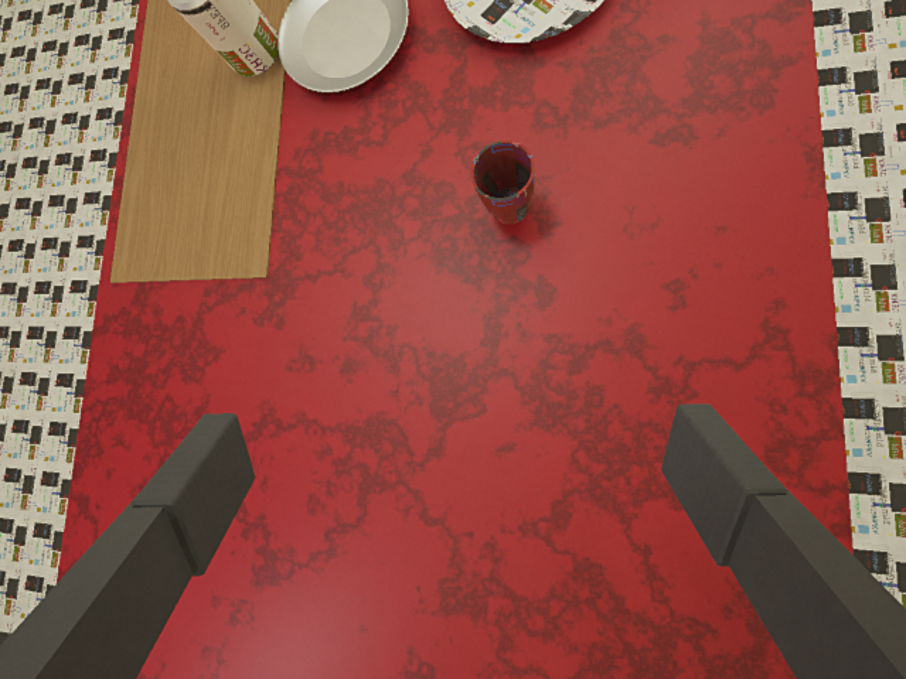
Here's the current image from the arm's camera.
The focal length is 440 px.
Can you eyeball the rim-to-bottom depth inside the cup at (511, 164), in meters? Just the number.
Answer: 0.072
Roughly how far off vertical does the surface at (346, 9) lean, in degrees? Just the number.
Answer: 90
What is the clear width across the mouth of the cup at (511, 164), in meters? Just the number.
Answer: 0.053
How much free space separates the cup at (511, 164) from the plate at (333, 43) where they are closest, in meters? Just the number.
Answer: 0.203
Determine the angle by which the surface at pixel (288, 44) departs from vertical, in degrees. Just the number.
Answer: 64
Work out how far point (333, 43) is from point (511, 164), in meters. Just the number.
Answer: 0.307
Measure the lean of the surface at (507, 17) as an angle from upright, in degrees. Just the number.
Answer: 90
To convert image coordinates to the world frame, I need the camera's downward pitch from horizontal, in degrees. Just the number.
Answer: 75
